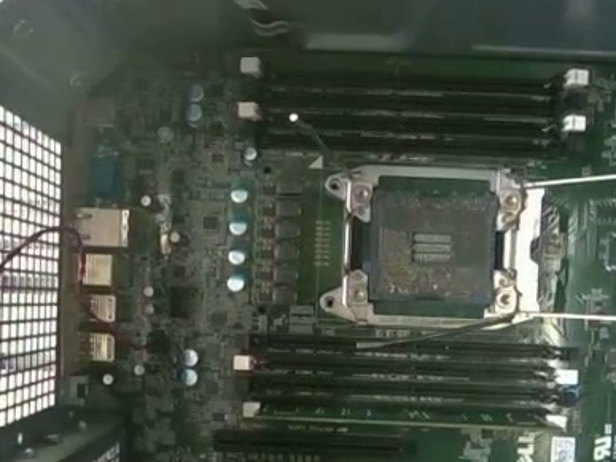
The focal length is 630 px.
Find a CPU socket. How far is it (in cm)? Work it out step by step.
Position in the image: (427, 249)
Edges: (343, 243), (513, 250)
Apparent span = √((513 - 343)² + (250 - 243)²) = 170 px
True span ≈ 8.0 cm
Distance = focal length × true span / apparent span = 630 × 8.0 / 170 = 29.6 cm
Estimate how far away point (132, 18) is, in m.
0.26
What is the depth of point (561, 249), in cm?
30.2
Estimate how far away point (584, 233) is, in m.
0.30
